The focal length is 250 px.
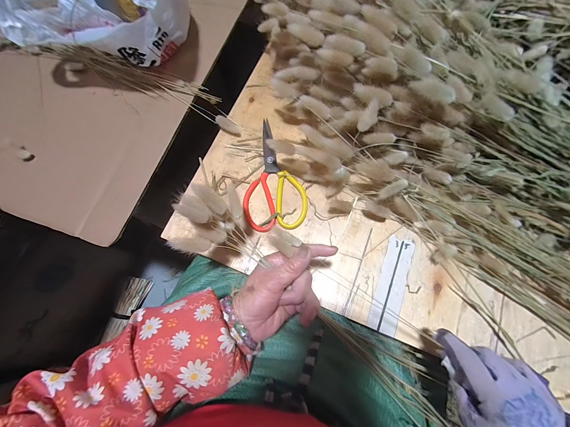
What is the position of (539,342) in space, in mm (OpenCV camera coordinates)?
(334, 169, 331)

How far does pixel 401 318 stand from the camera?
0.346m

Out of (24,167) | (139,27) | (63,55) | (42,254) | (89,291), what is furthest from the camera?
(89,291)

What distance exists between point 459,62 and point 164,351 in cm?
48.1

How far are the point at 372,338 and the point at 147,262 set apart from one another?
849mm

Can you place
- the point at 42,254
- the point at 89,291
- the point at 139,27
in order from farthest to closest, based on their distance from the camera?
the point at 89,291
the point at 42,254
the point at 139,27

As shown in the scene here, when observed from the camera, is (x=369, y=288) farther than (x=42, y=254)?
No

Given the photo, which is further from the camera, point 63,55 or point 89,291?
point 89,291

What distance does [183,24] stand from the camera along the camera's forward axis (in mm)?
451

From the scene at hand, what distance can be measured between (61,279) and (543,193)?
1018 millimetres

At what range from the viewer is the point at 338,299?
35.7cm

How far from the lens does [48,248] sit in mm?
605

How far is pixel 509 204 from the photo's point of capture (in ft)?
1.178

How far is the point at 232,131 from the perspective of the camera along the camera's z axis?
0.446 m

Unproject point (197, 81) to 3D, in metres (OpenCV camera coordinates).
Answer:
(-0.160, -0.242, 0.461)

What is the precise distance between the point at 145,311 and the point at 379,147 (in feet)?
1.337

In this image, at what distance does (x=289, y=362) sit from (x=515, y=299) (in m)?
0.319

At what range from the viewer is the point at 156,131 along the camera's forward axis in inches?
16.83

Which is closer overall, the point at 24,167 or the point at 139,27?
the point at 139,27

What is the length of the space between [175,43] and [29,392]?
53.3cm

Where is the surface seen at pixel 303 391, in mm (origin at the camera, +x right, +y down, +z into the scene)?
(20, 188, 266)

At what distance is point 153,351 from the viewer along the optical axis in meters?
0.242

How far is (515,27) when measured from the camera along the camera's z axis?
361 millimetres
